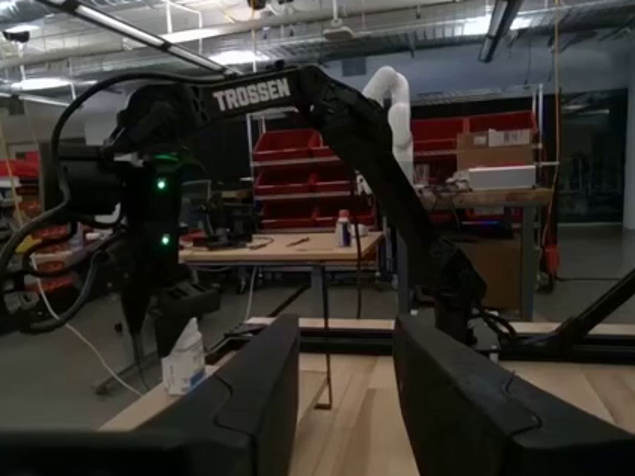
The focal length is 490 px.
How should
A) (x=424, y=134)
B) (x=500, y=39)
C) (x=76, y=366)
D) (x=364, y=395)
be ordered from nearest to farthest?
(x=364, y=395)
(x=76, y=366)
(x=424, y=134)
(x=500, y=39)

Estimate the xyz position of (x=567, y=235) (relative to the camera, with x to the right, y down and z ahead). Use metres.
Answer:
(2.646, -0.022, 5.181)

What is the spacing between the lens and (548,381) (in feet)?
2.126

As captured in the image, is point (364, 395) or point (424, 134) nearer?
point (364, 395)

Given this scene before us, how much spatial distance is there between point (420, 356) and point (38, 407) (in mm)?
3041

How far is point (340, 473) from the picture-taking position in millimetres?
464

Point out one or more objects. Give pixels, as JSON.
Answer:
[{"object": "blue label", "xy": [184, 360]}]

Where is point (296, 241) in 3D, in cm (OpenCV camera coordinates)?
(-12.0, 2.3, 274.7)

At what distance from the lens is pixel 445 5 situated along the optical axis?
4.719m

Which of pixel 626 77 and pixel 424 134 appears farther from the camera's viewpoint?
pixel 626 77

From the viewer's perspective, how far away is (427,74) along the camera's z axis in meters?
5.222

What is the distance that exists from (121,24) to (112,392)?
10.008 feet

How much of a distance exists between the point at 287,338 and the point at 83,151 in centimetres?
42.3

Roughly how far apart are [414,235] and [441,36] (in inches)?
194.70

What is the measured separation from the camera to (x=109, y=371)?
2.999 meters

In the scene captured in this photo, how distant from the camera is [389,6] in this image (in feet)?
15.072

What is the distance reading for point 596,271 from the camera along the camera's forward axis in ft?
13.319

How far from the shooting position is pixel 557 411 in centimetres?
6.4
